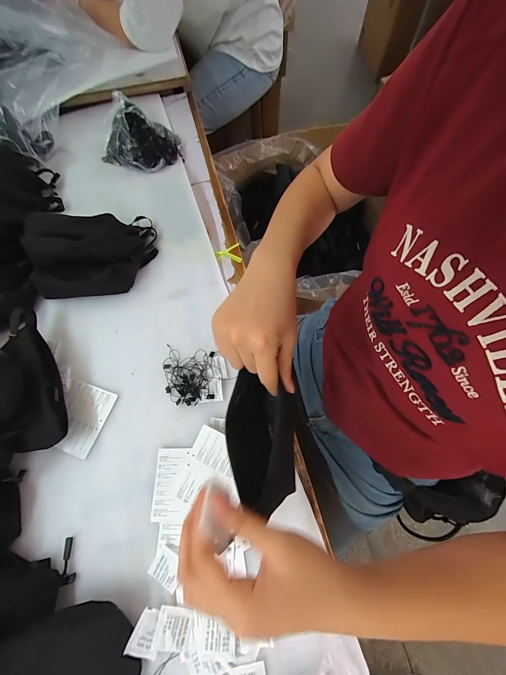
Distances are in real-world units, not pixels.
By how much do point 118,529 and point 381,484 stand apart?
0.377m

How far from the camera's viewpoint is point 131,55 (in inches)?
25.37

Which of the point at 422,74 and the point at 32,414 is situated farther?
the point at 32,414

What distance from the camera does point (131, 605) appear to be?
317 mm

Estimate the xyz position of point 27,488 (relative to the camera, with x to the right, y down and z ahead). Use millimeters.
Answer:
(-326, 219, 373)

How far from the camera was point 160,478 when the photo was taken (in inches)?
14.47

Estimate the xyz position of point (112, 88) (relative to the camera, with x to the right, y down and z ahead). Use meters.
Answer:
(-0.326, -0.577, 0.599)

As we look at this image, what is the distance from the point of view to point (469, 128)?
7.12 inches

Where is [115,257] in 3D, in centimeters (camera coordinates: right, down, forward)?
(-24.5, -14.3, 46.1)

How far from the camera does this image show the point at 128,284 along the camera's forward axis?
471mm

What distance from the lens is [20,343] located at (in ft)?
1.320

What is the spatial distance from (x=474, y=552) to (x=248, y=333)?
0.287 metres

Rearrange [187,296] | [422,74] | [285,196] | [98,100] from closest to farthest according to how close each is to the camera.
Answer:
[422,74]
[285,196]
[187,296]
[98,100]

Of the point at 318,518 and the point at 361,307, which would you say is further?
the point at 318,518

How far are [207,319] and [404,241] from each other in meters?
0.315

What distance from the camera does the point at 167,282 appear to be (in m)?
0.480

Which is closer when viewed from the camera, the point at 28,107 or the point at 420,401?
the point at 420,401

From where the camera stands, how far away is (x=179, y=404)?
1.317 feet

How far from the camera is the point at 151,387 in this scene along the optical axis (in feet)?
1.366

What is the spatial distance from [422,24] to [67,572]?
3038mm

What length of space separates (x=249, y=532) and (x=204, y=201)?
1.846 feet

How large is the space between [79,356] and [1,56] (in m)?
0.646

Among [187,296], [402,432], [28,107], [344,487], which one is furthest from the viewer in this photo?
[28,107]
